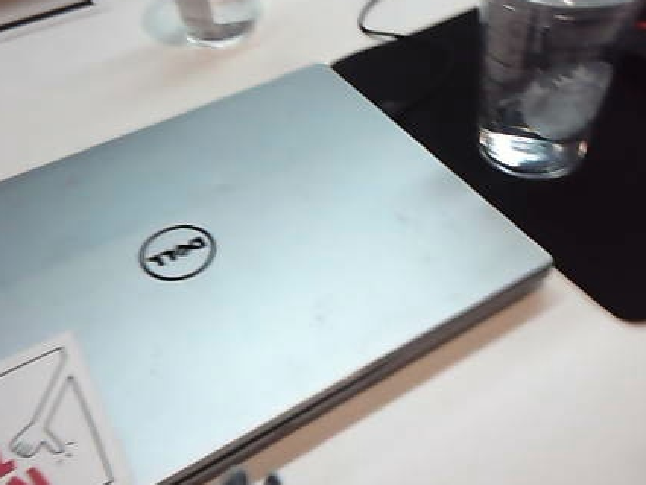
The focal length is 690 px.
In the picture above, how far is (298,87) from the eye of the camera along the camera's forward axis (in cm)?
46.7

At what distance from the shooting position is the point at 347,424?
317 mm

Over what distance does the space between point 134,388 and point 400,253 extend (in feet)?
0.483

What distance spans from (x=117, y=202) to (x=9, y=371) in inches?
4.49

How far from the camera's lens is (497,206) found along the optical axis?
15.94 inches

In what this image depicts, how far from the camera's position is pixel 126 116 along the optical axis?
1.605 ft

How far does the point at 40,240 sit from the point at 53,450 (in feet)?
0.426

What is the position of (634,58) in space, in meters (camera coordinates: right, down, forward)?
(0.218, -0.129, 0.481)

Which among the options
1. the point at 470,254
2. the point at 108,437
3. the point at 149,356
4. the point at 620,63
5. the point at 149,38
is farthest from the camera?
the point at 149,38

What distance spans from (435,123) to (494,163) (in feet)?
0.180

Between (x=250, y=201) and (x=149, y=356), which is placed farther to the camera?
(x=250, y=201)

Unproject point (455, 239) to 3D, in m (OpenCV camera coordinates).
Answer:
(0.070, -0.002, 0.367)

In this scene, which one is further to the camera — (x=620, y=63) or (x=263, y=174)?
(x=620, y=63)

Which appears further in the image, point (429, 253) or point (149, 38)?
point (149, 38)

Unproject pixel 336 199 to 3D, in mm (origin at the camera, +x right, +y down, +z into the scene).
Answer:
(8, -24, 390)

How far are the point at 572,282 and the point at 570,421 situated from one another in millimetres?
83

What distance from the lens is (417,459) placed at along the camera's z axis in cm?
30.5

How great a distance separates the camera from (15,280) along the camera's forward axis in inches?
14.24

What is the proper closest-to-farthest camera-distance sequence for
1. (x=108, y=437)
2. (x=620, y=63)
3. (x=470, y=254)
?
(x=108, y=437) < (x=470, y=254) < (x=620, y=63)

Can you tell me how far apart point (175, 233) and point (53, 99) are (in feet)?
0.661

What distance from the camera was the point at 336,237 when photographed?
0.371 metres

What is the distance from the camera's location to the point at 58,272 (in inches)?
14.31

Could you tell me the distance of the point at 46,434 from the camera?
0.987ft
